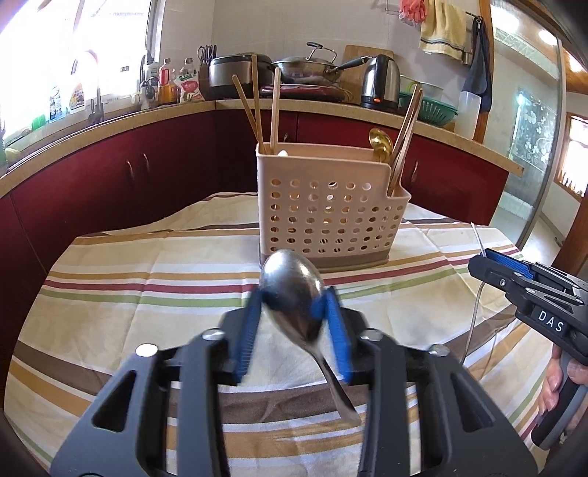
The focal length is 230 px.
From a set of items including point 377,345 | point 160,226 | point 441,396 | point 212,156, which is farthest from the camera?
point 212,156

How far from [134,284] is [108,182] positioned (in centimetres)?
43.0

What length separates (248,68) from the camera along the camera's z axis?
778mm

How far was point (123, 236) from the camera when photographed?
0.316m

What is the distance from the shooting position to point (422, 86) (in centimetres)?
71.1

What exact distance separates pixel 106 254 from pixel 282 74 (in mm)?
910

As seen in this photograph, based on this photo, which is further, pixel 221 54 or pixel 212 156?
pixel 221 54

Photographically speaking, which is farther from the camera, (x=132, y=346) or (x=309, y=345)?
(x=132, y=346)

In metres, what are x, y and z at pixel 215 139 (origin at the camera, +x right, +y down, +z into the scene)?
(-0.327, -0.403, 0.838)

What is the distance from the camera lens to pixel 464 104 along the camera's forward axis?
0.661 metres

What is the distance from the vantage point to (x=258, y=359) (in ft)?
0.612

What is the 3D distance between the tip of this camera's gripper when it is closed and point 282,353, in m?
0.100

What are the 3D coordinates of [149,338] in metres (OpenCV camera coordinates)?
(-0.152, 0.107, 0.183)

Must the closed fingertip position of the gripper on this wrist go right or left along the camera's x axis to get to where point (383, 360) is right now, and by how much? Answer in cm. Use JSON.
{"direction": "right", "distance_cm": 2.9}

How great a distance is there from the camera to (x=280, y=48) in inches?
39.57

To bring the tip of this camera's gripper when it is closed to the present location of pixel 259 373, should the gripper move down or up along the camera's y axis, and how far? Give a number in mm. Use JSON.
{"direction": "down", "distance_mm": 88}

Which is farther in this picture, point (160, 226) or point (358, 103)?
point (358, 103)

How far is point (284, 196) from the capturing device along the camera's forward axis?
0.744 ft

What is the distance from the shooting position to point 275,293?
0.118 metres

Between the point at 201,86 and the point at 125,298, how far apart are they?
1.152 metres

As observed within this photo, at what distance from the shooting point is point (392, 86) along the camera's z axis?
0.633 meters

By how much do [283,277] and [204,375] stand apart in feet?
0.238

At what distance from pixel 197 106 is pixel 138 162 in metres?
0.308

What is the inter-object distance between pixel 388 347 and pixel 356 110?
678 millimetres

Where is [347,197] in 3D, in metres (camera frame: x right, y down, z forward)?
(0.057, -0.042, 0.235)

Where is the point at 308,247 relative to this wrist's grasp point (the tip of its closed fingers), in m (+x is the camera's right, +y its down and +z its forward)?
(0.017, -0.022, 0.138)

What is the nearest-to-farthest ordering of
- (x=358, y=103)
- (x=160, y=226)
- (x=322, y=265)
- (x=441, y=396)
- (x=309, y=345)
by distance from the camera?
(x=441, y=396), (x=309, y=345), (x=322, y=265), (x=160, y=226), (x=358, y=103)
